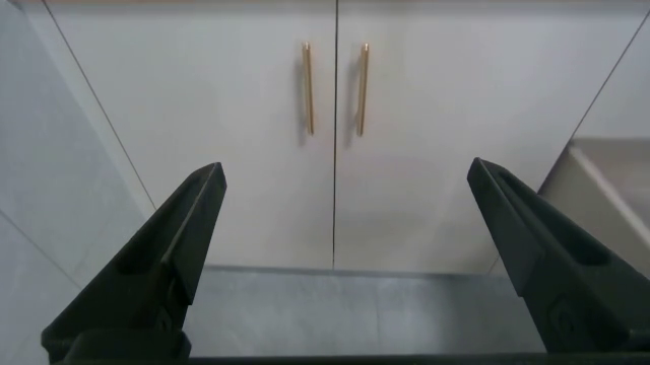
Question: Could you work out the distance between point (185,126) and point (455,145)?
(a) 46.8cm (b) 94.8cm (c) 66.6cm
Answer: a

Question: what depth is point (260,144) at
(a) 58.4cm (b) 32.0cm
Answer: a

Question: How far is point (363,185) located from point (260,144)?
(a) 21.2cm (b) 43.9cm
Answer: a

